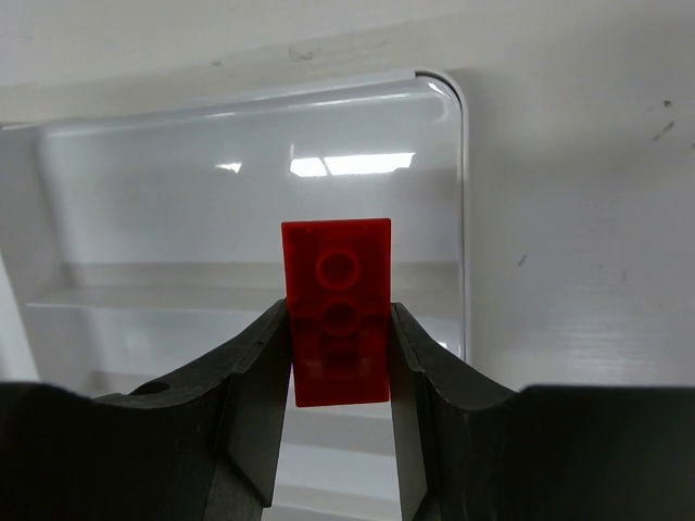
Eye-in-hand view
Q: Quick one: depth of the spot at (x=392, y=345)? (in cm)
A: approx. 12.0 cm
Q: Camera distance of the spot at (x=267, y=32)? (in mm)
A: approx. 212 mm
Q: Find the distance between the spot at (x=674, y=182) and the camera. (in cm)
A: approx. 18.6 cm
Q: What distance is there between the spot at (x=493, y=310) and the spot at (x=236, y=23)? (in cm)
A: approx. 19.8 cm
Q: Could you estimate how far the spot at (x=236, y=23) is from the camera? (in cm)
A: approx. 21.4 cm
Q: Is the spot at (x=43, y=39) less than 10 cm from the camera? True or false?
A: false
